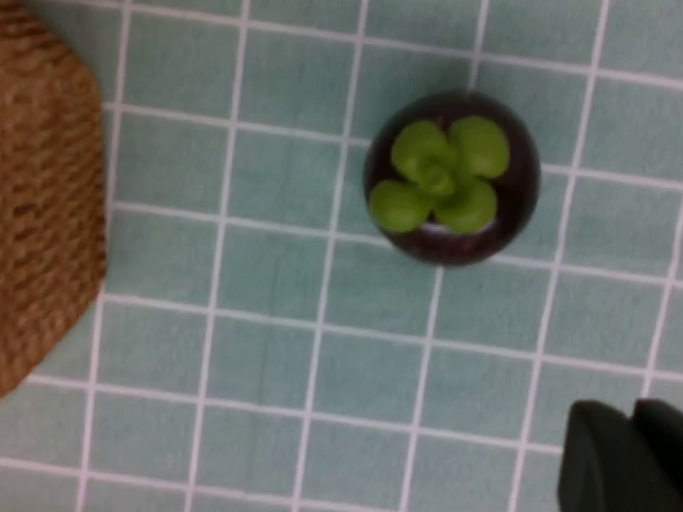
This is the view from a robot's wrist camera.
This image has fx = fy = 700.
Camera-to-fruit range in cm? Just the number. Not visible? Then just say "not visible". Answer: 24.0
